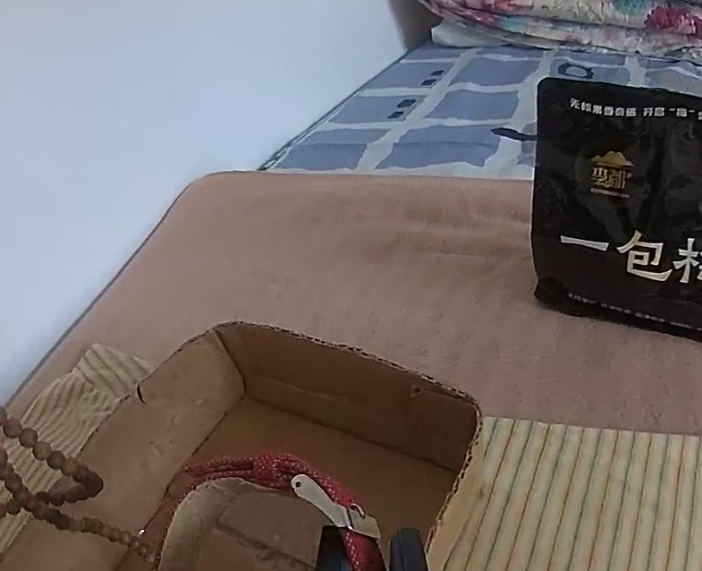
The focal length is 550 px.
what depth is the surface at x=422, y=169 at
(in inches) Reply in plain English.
Its depth is about 22.5 in.
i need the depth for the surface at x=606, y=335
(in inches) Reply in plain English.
Approximately 12.8 in.
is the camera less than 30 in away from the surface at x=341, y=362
yes
